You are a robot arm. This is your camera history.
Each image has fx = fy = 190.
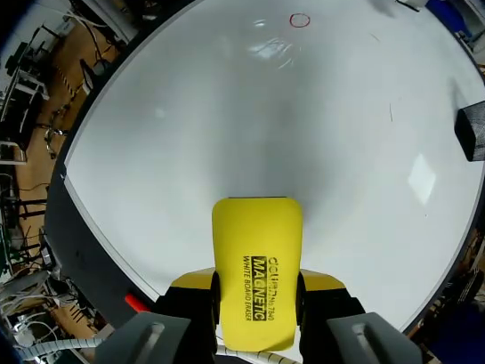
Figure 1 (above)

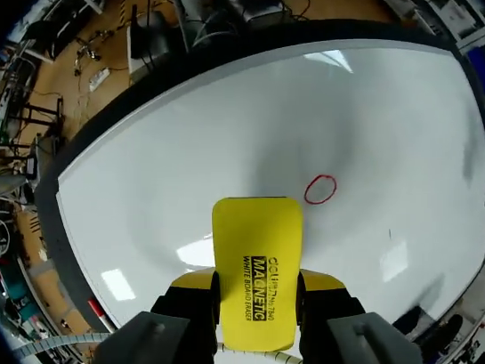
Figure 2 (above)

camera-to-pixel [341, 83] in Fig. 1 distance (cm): 15.8
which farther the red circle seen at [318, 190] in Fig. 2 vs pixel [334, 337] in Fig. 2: red circle seen at [318, 190] in Fig. 2
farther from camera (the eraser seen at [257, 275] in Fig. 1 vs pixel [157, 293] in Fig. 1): pixel [157, 293] in Fig. 1
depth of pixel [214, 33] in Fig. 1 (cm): 17.3
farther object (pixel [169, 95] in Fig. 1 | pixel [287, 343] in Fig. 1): pixel [169, 95] in Fig. 1
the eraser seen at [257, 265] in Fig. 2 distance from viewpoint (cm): 9.3
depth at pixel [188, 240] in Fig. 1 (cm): 17.2
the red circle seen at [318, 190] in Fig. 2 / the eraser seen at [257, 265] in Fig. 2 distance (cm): 11.0
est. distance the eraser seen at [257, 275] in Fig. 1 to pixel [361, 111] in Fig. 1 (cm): 18.1
